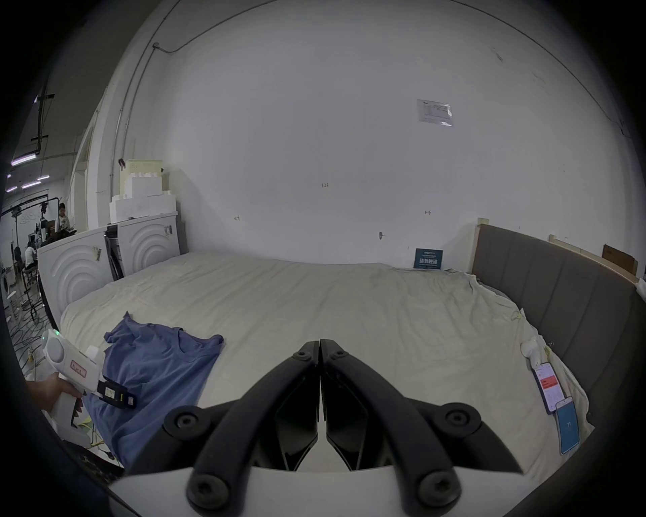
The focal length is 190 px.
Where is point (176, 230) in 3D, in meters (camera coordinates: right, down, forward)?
(-1.220, -0.240, 1.270)

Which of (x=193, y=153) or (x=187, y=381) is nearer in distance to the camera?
(x=187, y=381)

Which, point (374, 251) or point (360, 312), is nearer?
point (360, 312)

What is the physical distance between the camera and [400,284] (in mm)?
801

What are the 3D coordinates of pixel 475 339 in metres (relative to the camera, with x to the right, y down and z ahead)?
(0.433, 0.230, 0.401)

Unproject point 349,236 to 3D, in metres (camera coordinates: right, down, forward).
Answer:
(0.152, -0.133, 1.117)

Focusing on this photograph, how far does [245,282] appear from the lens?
0.812m

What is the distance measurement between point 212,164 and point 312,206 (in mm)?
889

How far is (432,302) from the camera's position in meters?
0.628

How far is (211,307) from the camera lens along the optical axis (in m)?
0.585

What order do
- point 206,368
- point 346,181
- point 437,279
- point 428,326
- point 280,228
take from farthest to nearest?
point 280,228 → point 346,181 → point 437,279 → point 428,326 → point 206,368

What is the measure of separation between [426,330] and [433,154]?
95.4 cm

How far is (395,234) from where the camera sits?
3.453ft

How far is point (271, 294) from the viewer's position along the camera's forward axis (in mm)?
716

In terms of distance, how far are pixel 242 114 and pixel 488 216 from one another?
178.0 centimetres

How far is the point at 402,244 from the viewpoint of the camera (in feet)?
3.472

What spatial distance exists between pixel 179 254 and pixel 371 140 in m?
1.670

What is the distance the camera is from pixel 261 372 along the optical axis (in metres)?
0.357

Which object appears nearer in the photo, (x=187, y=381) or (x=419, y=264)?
(x=187, y=381)

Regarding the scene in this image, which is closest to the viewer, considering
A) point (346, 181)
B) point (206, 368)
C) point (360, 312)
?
point (206, 368)

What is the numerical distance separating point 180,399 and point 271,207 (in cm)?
112.1

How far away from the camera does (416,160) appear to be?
2.983ft

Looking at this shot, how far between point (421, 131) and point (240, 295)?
125.7 cm
